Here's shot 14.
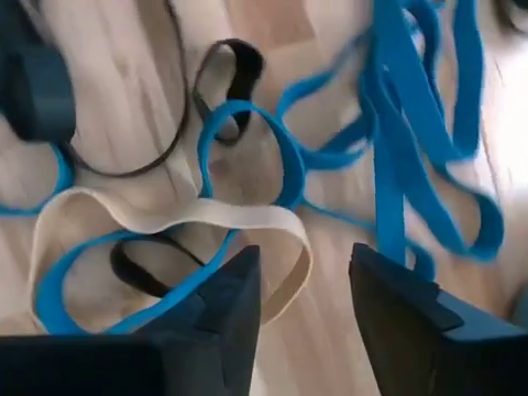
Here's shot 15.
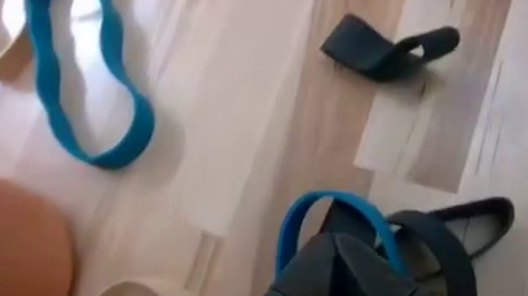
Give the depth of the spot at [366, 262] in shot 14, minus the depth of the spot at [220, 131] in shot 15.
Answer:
-11.5 cm
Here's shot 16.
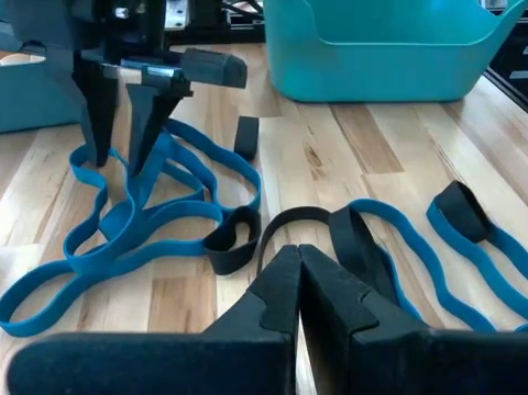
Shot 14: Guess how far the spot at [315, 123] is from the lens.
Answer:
19.9 cm
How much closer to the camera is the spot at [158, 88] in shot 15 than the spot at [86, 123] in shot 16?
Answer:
4.7 cm
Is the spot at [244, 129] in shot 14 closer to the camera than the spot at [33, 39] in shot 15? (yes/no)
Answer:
Yes
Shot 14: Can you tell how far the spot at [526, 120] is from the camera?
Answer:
22.2 cm
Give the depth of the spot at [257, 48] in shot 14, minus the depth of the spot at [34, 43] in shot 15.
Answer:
-5.1 cm
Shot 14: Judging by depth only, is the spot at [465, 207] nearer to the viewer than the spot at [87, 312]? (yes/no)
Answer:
No
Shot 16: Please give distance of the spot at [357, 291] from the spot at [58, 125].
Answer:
39.4 cm
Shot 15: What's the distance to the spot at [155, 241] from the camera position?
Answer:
19.8 cm
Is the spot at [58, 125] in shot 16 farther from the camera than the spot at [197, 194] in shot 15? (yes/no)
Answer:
Yes
